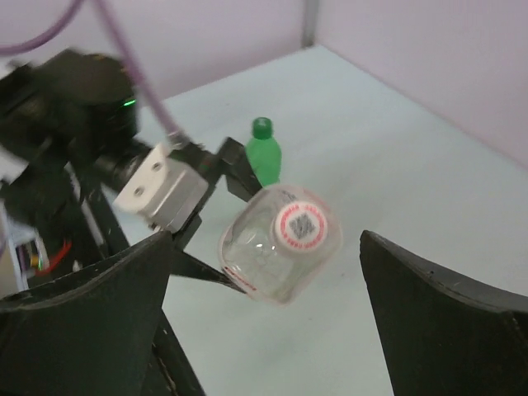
Is it the white bottle cap at <301, 224> or the green bottle at <262, 148> that is farther from the gripper's fingertips? the green bottle
Against the white bottle cap at <301, 224> as a reference, what is the depth of the green cap at <262, 125> relative to the camera? Answer farther or closer. farther
Against the green cap at <262, 125>, is the white bottle cap at <301, 224> down or up in the picture? down
